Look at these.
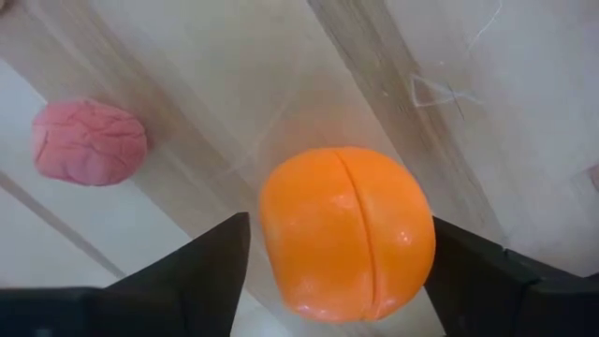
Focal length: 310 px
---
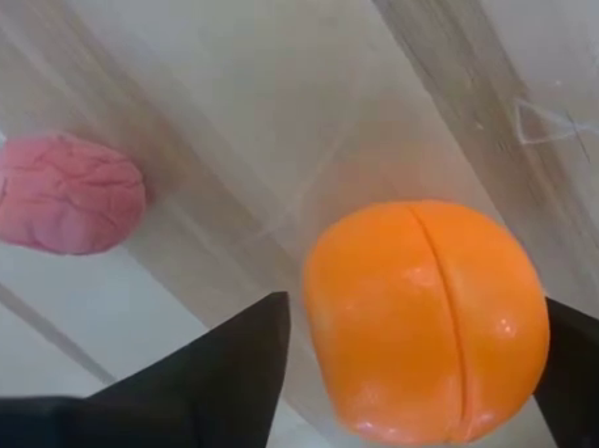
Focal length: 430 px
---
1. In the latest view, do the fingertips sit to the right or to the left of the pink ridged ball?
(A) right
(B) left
A
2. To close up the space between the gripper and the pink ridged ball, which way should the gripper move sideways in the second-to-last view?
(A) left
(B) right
A
